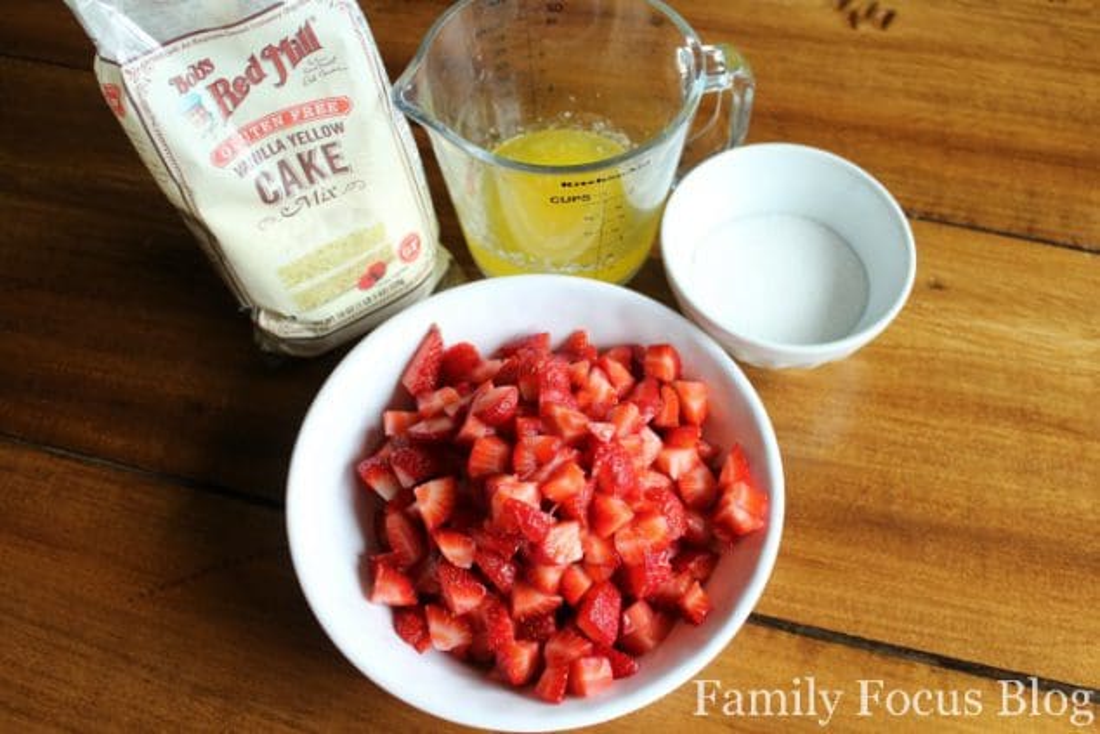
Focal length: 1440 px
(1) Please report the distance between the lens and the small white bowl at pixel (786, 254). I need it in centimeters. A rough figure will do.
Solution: 68cm.
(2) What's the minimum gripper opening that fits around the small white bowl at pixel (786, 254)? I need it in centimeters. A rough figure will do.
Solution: 12cm.
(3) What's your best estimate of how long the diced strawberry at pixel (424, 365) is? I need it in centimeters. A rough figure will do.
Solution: 3cm.
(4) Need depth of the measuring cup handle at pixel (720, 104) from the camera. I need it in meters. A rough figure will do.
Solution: 0.69m.
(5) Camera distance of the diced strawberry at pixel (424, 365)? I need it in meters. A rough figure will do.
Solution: 0.61m.
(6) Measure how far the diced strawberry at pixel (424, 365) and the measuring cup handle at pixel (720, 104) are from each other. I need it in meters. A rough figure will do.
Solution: 0.20m.
